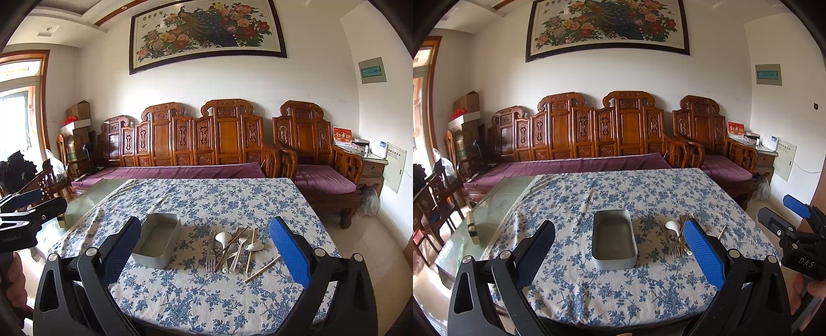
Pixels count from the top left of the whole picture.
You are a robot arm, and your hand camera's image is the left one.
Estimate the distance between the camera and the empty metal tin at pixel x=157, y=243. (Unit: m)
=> About 0.483 metres from the camera.
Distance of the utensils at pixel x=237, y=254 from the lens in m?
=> Close to 0.408 metres.
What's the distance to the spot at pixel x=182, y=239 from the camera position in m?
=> The spot at pixel x=182, y=239 sits about 0.502 metres away.
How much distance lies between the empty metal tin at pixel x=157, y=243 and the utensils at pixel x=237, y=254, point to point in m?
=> Close to 0.264 metres.
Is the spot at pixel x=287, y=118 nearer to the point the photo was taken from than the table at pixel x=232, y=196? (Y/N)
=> N
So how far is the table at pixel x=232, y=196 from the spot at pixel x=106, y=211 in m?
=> Straight line: 0.635 metres.
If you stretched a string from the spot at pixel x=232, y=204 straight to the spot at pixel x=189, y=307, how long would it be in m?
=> ~0.480 metres
